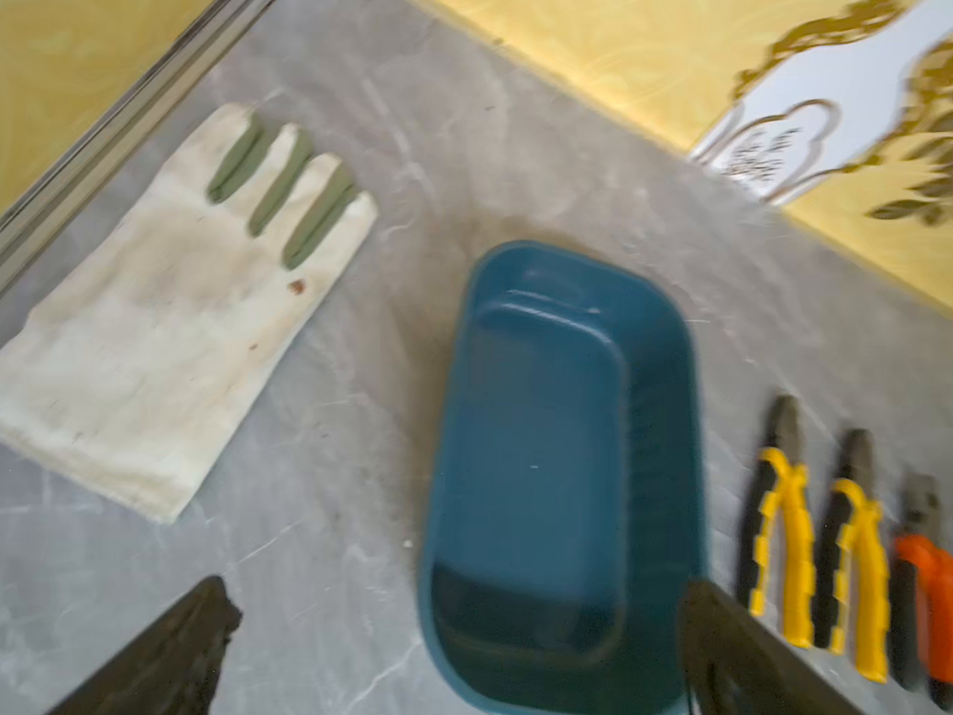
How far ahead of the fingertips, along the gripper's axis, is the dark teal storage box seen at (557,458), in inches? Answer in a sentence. Along the gripper's pointing direction, the dark teal storage box seen at (557,458) lies ahead of the fingertips by 7.6 in.
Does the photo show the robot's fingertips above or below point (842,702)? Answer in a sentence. The robot's fingertips appear above point (842,702) in the photo.
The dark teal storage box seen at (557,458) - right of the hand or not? yes
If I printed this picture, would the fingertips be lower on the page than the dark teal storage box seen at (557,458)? Yes.
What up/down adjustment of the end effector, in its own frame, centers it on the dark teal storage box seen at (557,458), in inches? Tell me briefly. It's 5.0 in down.
